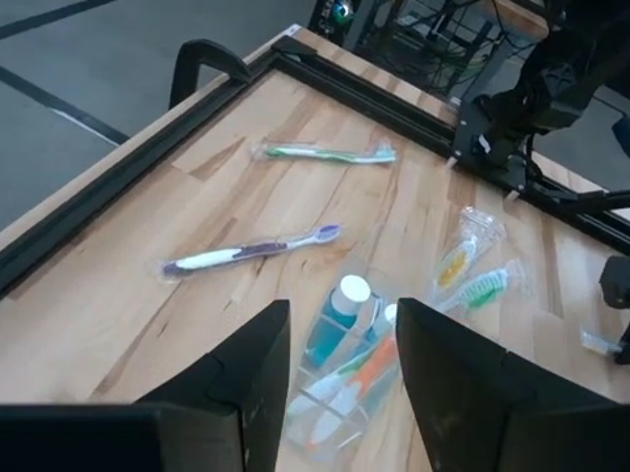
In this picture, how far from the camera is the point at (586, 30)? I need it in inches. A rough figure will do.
20in

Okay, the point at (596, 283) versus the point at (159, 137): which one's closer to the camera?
The point at (159, 137)

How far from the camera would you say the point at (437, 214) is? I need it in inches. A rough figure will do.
22in

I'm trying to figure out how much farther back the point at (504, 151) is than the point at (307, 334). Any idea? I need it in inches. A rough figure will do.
10in

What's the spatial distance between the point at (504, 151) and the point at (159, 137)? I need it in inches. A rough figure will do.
19in

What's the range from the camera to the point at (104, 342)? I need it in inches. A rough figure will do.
12in

